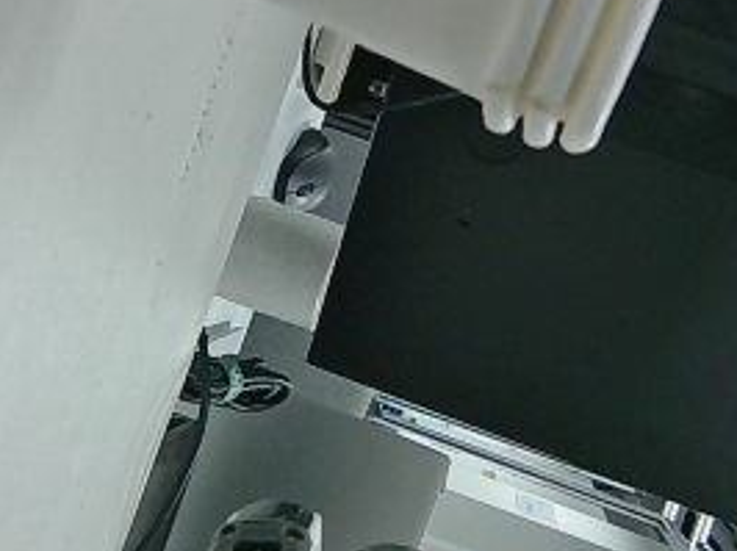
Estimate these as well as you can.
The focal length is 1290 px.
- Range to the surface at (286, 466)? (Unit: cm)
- ~93.5 cm
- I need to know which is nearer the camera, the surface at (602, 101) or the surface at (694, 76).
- the surface at (602, 101)
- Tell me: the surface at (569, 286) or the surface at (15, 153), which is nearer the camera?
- the surface at (15, 153)
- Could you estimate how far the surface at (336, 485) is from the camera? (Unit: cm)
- ~92.1 cm
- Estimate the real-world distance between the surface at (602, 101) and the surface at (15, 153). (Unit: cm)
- ~17.0 cm
